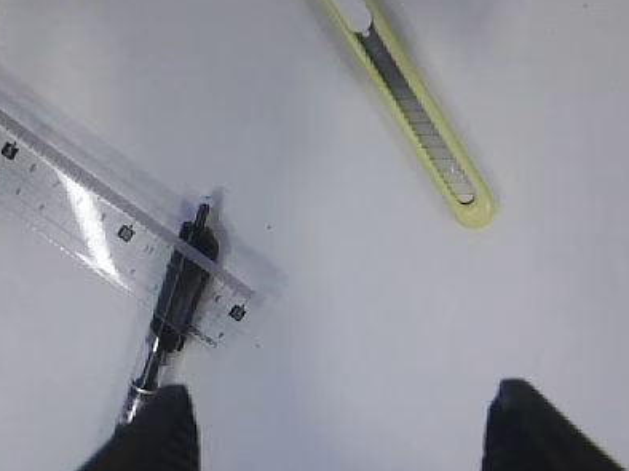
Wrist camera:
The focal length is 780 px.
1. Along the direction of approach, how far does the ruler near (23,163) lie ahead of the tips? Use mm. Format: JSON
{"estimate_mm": 172}
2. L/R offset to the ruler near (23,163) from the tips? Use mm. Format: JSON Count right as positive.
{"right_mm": -109}
